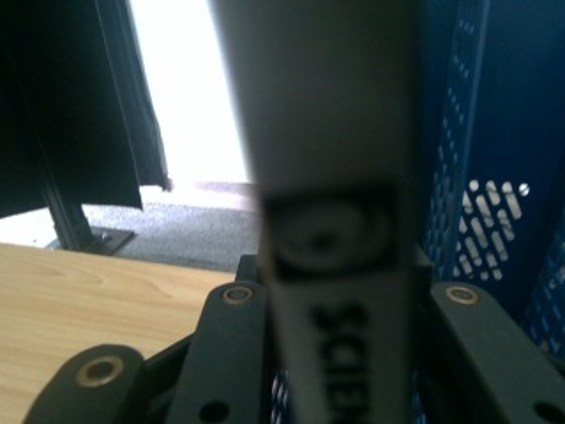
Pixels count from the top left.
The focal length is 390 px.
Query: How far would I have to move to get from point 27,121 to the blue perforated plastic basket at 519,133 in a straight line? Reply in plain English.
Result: The distance from point 27,121 to the blue perforated plastic basket at 519,133 is 4.9 feet.
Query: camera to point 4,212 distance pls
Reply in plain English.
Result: The picture puts point 4,212 at a depth of 4.5 feet.
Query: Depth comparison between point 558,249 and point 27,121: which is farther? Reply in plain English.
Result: As for point 558,249 and point 27,121, the farther away is point 27,121.
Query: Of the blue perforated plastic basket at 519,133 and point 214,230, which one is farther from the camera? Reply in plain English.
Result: Seen from the camera, of point 214,230 and the blue perforated plastic basket at 519,133 the further one is point 214,230.
